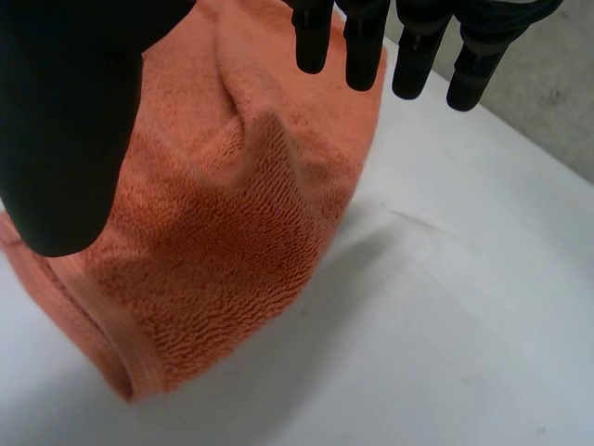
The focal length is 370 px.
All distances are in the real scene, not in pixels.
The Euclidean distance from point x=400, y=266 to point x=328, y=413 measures 10.8 cm.
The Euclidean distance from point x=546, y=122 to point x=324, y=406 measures 66.9 cm.
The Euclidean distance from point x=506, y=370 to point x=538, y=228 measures 21.4 cm.
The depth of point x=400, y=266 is 22.5 cm.
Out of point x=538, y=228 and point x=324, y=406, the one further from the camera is point x=538, y=228.
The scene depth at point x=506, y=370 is 19.9 cm.
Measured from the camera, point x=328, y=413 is 14.4 cm away.
